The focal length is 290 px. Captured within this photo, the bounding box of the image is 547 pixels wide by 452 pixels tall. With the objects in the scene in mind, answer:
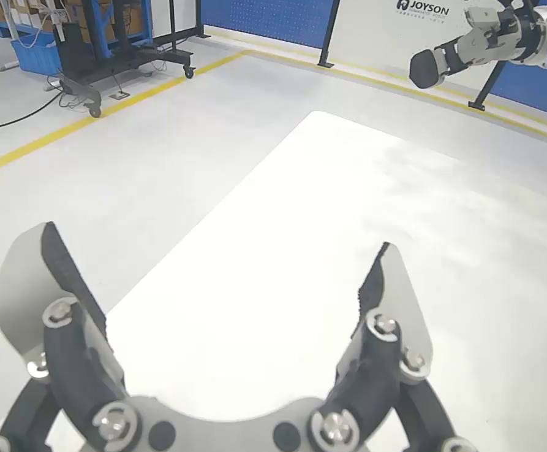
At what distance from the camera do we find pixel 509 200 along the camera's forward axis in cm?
65.7

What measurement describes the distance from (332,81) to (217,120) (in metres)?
1.376

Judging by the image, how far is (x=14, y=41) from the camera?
201.7 centimetres

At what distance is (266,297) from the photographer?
372 mm

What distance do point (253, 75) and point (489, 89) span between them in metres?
2.025

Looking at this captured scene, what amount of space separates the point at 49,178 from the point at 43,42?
159.6cm

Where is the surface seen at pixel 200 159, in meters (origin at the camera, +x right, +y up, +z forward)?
(-0.411, 0.380, 1.630)

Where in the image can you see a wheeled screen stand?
(110, 13)

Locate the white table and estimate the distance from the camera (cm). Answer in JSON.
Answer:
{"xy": [405, 220], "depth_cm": 54.1}

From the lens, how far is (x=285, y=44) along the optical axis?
3.172 m

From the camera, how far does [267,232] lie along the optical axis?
1.490 feet

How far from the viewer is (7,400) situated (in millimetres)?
658

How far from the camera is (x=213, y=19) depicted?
3284 mm

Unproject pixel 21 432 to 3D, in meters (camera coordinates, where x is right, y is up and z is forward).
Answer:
(-0.062, -0.052, 0.060)

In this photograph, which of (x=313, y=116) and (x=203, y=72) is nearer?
(x=313, y=116)

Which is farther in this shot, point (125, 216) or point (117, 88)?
point (117, 88)

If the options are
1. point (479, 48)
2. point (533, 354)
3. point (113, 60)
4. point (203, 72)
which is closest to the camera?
point (533, 354)

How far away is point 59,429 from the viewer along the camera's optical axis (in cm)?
21.2

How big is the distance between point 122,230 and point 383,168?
1.027m
